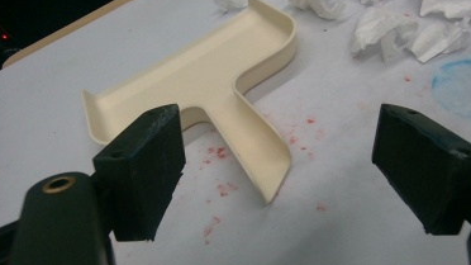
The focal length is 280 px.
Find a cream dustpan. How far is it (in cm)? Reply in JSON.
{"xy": [201, 79], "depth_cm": 22.4}
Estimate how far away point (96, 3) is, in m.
1.44
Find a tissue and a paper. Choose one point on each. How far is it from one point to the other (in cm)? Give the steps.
Tissue: pixel (384, 27), depth ~ 19.1 cm
Paper: pixel (307, 3), depth ~ 24.0 cm
Gap in the image plane ~ 6.2 cm
Depth gap = 24.0 - 19.1 = 4.9 cm
Total distance = sqrt(gap in the image plane**2 + depth gap**2) = sqrt(6.2**2 + 4.9**2) = 7.9 cm
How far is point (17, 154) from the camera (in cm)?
22.6
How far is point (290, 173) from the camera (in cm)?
15.5
